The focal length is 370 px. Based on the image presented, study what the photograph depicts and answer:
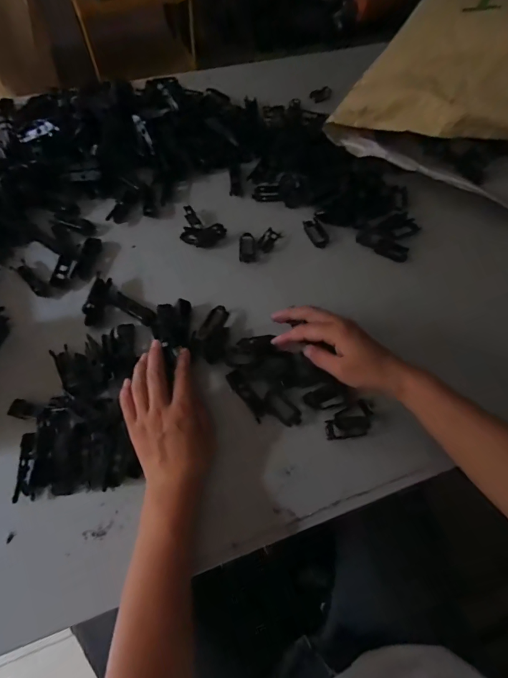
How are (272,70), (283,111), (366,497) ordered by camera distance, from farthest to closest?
1. (272,70)
2. (283,111)
3. (366,497)

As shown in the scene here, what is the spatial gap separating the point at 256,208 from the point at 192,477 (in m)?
0.398

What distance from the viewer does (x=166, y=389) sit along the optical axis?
372 mm

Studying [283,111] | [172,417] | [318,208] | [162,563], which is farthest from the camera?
[283,111]

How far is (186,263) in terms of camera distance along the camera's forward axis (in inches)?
20.21

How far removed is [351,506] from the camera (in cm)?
39.9

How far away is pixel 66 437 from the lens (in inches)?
15.38

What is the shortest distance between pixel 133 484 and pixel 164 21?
69.99 inches

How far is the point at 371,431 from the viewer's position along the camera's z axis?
42.9 centimetres

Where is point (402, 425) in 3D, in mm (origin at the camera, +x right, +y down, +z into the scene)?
(170, 100, 428)

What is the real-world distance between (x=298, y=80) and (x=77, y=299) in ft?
1.989

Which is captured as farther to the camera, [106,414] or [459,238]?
[459,238]

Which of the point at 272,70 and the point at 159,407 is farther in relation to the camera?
the point at 272,70

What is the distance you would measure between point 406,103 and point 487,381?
446 mm

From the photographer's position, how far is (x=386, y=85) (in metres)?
0.577

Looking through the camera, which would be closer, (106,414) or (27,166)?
(106,414)

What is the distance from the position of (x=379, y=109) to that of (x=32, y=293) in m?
0.565

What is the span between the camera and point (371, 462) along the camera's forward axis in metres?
0.415

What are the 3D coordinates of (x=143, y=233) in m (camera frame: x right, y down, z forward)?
(-0.162, -0.153, 0.536)

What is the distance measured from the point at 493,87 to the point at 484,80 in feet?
0.052

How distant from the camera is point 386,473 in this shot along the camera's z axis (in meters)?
0.410

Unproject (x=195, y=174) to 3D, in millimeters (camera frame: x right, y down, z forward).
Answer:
(-92, -259, 581)

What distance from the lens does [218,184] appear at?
0.581 m
